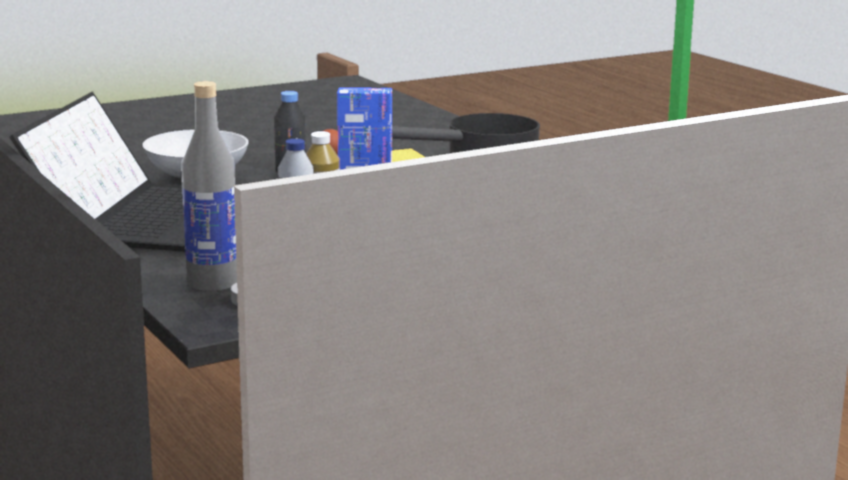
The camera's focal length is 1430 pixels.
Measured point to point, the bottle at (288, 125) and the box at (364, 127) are 0.23m apart.
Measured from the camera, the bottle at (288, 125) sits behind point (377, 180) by 0.95m.
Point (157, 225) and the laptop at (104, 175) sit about 0.17m from each other.
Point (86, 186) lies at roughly 2.38m from the camera.
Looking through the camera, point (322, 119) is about 3.09m away.
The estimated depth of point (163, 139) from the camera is 2.73m.
